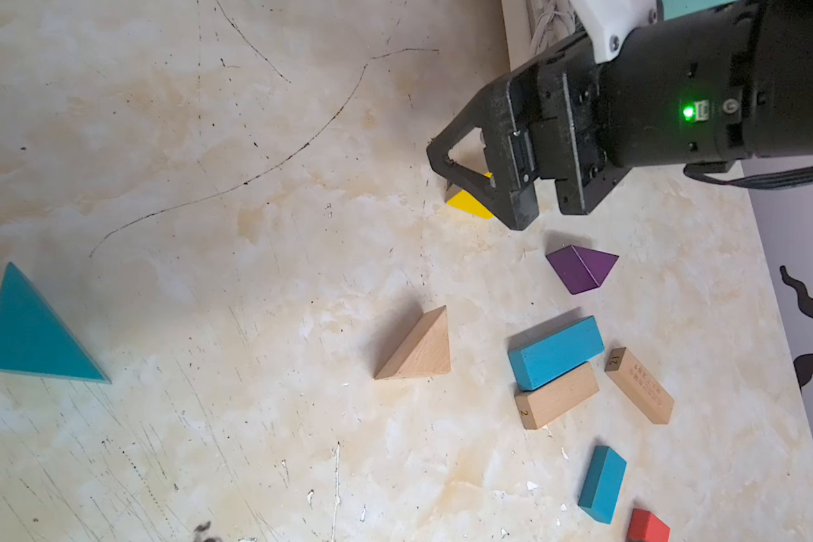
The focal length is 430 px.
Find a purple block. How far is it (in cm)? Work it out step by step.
Pixel: (583, 267)
Edge pixels: (560, 276), (610, 254)
Size in pixels = √((610 - 560)² + (276 - 254)²) = 55 px
Real size ≈ 4.5 cm
Depth = focal length · real size / size in pixels = 430 · 4.5 / 55 = 35.2 cm
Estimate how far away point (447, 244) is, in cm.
31.7
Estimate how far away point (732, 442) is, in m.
0.46
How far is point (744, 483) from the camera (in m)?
0.45
